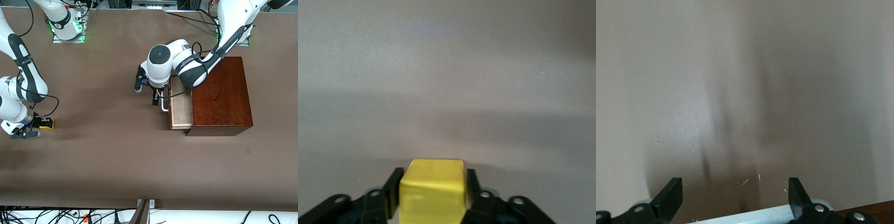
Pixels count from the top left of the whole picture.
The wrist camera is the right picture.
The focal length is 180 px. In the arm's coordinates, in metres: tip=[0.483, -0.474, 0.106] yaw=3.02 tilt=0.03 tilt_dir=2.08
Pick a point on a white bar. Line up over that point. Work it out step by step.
White bar: pixel (759, 215)
Where the gripper would land: (738, 146)
Offset right in the picture ≈ 0.020 m
Offset up in the picture ≈ -0.021 m
Picture right, in the arm's axes = (cos(yaw), sin(yaw)) = (cos(3.02), sin(3.02)) = (-0.993, 0.121)
Picture up, in the arm's axes = (-sin(yaw), cos(yaw)) = (-0.121, -0.993)
Move = offset right · picture right + offset up · picture up = 0.020 · (-0.993, 0.121) + (-0.021) · (-0.121, -0.993) = (-0.017, 0.023) m
New position = tip + move = (0.483, -0.474) + (-0.017, 0.023) = (0.466, -0.451) m
Length of the move = √((-0.017)² + 0.023²) = 0.029 m
Lined up to begin with (within 0.02 m)? 0.029 ≥ 0.02, so no
